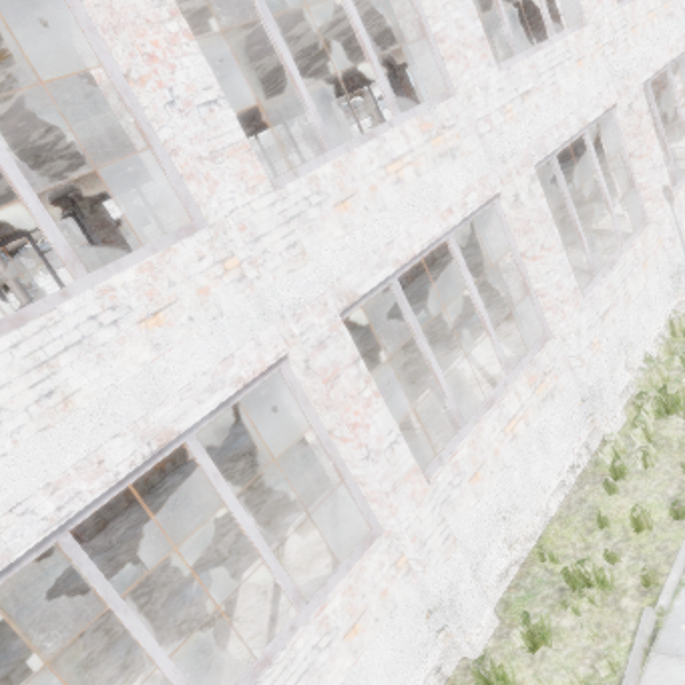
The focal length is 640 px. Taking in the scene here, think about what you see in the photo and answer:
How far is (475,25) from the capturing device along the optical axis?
8.95 metres

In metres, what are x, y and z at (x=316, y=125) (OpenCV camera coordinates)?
(-0.27, -2.16, 7.19)

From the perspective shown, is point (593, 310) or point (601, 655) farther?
point (593, 310)

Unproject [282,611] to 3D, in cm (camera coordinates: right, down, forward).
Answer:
(-75, 333, 748)

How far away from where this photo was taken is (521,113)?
980cm

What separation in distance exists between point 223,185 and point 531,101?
19.7ft

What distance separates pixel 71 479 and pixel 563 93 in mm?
9429

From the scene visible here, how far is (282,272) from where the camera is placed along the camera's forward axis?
6064mm

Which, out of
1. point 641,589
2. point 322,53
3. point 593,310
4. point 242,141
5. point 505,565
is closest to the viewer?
point 242,141

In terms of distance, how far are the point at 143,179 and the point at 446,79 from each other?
10.7 meters

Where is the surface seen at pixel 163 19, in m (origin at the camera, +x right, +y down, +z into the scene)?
(-1.44, -2.52, 5.77)

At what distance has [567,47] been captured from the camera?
36.3 feet

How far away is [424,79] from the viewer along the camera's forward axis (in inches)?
361

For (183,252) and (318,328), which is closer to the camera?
(183,252)

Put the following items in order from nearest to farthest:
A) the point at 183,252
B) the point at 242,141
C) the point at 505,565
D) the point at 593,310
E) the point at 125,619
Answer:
the point at 125,619 < the point at 183,252 < the point at 242,141 < the point at 505,565 < the point at 593,310

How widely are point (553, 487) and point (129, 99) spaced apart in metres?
6.91

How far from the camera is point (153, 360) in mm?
5248

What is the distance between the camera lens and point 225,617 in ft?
26.2

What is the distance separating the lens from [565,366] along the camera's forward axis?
9.56 m

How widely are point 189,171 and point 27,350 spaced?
213cm

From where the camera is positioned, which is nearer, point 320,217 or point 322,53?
point 320,217

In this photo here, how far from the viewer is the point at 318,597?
5.95 meters

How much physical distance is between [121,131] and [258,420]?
709 cm
